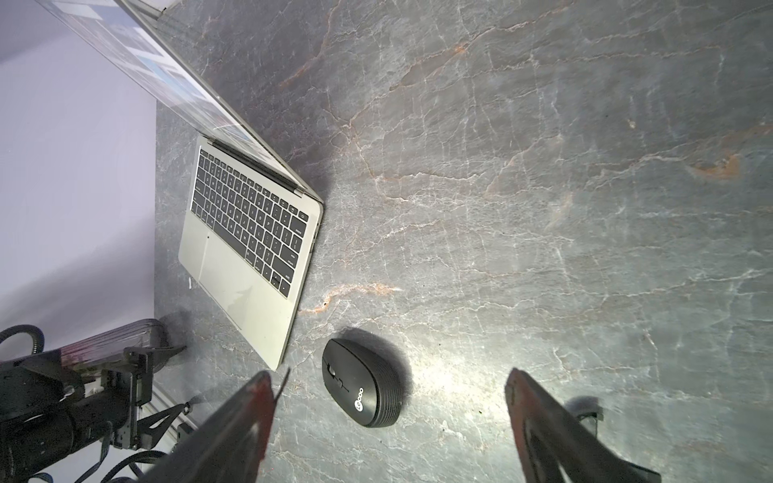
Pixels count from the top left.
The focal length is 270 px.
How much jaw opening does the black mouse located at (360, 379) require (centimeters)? Best guess: 6.1 centimeters.
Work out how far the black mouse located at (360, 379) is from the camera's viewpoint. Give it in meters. The camera is 0.246 meters from the black mouse located at (360, 379).
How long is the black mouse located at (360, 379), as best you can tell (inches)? Roughly 3.7 inches.
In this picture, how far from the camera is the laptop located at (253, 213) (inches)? About 14.5 inches.
